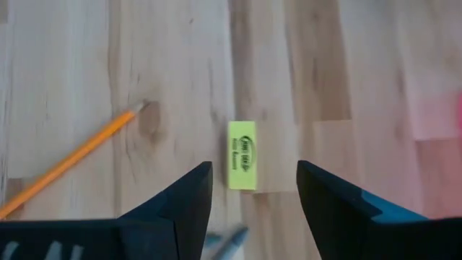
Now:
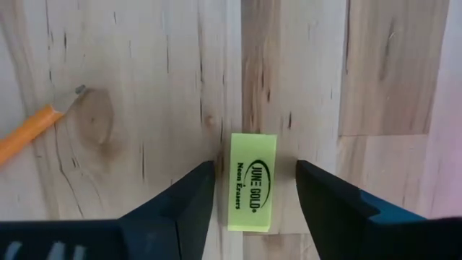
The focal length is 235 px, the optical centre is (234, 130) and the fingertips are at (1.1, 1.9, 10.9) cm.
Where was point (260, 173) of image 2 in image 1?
[247, 145]
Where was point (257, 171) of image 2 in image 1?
[245, 143]
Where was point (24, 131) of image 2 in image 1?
[110, 127]
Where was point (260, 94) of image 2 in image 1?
[245, 100]
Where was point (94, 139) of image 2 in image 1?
[148, 131]
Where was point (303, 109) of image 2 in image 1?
[272, 107]
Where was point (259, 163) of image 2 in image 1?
[246, 138]
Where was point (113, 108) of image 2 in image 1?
[161, 112]
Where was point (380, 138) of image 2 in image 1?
[321, 122]
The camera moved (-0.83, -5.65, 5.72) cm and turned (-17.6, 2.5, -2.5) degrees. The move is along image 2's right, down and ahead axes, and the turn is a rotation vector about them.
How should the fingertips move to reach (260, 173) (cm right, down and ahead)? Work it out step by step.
Match in image 1: (247, 145)
Lens distortion: small
Without the rotation = (247, 145) rotated by (17.6, -2.5, 2.5) degrees = (238, 72)
Shift in y = 72 - 173 = -101 px
Pixels from centre = 72 - 130 = -58 px
Depth = (focal length × move down - pixels from centre × move ahead) / shift = (235 × (-5.65) - (-58) × 5.72) / (-101) = (-1327.75 - (-331.76)) / (-101) = -995.99 / (-101) = 9.9 cm
Right of the camera = (x - centre x) × depth / focal length = (260 - 234) × 9.9 / 235 = 1.1 cm
Down from the camera = (y - centre y) × depth / focal length = (173 - 130) × 9.9 / 235 = 1.8 cm
From the fingertips = (right, down, depth) - fingertips = (1.1, 1.8, 9.9) - (1.1, 1.9, 10.9) = (0.0, -0.1, -1.0) cm
Would the fingertips close on that exact spot? yes
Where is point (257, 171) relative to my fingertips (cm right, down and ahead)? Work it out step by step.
Match in image 1: (245, 143)
Lens distortion: small
Without the rotation = (245, 143) rotated by (17.6, -2.5, 2.5) degrees = (236, 70)
Shift in y = 70 - 171 = -101 px
Pixels from centre = 70 - 130 = -60 px
Depth = (focal length × move down - pixels from centre × move ahead) / shift = (235 × (-5.65) - (-60) × 5.72) / (-101) = (-1327.75 - (-343.2)) / (-101) = -984.55 / (-101) = 9.7 cm
Right of the camera = (x - centre x) × depth / focal length = (257 - 234) × 9.7 / 235 = 0.9 cm
Down from the camera = (y - centre y) × depth / focal length = (171 - 130) × 9.7 / 235 = 1.7 cm
From the fingertips = (right, down, depth) - fingertips = (0.9, 1.7, 9.7) - (1.1, 1.9, 10.9) = (-0.2, -0.2, -1.2) cm
Would the fingertips close on that exact spot? yes
